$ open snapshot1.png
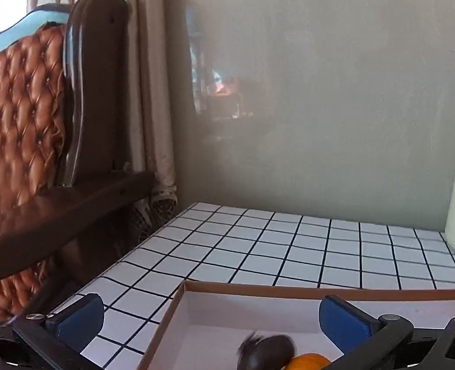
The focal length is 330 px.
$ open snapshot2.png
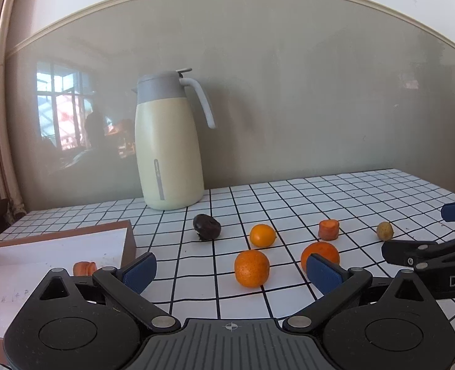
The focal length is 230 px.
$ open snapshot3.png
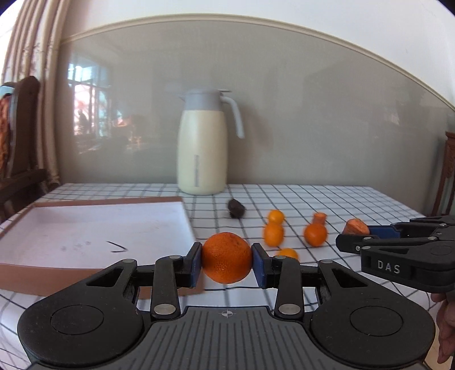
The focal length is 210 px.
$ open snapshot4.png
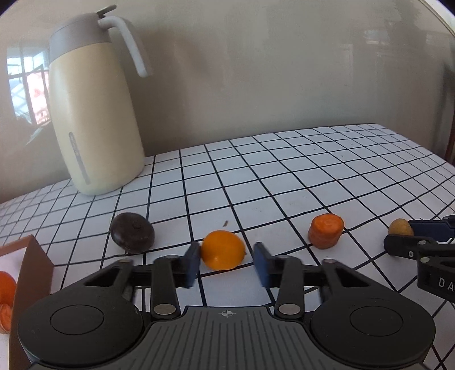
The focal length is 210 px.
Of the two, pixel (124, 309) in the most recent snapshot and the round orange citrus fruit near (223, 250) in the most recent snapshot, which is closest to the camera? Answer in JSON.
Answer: {"result": "pixel (124, 309) in the most recent snapshot"}
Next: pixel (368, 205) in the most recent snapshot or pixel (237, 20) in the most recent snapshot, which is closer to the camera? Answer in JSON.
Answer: {"result": "pixel (368, 205) in the most recent snapshot"}
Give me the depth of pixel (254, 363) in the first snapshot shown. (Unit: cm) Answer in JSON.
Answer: {"result_cm": 19.1}
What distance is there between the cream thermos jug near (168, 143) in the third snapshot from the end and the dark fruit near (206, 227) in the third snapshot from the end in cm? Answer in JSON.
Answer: {"result_cm": 18.8}
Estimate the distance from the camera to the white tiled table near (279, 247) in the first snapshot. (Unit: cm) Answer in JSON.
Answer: {"result_cm": 42.6}
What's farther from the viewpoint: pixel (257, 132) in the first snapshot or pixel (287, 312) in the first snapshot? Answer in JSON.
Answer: {"result": "pixel (257, 132) in the first snapshot"}
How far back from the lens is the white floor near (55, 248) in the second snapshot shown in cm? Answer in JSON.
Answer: {"result_cm": 27.5}
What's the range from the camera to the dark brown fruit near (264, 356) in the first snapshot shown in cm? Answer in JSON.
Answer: {"result_cm": 19.2}
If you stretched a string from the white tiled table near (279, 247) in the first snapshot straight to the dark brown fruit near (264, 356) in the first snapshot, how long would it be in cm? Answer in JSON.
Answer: {"result_cm": 24.0}
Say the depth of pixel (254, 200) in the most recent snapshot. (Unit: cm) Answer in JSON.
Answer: {"result_cm": 23.6}
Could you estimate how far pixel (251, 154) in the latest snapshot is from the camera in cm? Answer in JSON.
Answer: {"result_cm": 33.7}
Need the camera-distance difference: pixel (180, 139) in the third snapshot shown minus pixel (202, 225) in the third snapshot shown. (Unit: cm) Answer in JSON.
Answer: {"result_cm": 12.7}
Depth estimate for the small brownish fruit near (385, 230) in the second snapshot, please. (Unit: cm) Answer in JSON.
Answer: {"result_cm": 25.6}
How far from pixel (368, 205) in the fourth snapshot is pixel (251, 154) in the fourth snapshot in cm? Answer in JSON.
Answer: {"result_cm": 19.7}
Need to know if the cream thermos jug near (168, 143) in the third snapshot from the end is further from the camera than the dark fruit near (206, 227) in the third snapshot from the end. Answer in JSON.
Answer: {"result": true}
